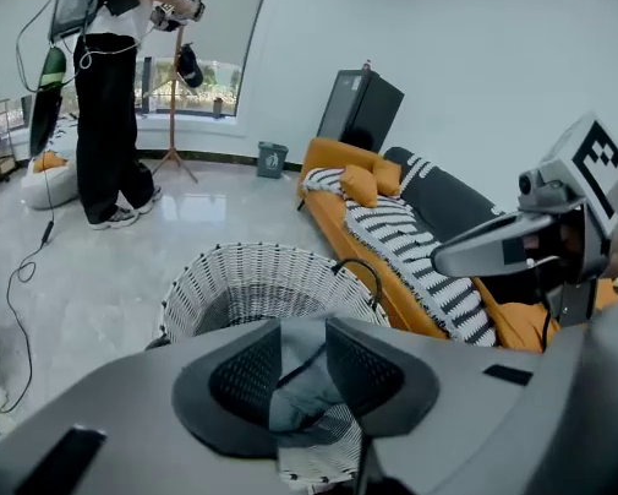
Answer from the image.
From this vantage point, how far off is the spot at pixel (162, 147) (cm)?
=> approximately 124.5 cm
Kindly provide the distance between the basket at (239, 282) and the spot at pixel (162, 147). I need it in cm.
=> approximately 169.6 cm
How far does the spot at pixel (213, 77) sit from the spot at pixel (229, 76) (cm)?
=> approximately 15.3 cm
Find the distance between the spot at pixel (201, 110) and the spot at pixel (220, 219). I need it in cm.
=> approximately 134.2 cm
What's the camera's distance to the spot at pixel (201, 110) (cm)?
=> approximately 136.8 cm
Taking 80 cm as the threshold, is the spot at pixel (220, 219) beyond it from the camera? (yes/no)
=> yes
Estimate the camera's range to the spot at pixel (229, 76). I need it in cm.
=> approximately 121.6 cm
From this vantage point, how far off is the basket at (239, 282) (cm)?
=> approximately 45.3 cm
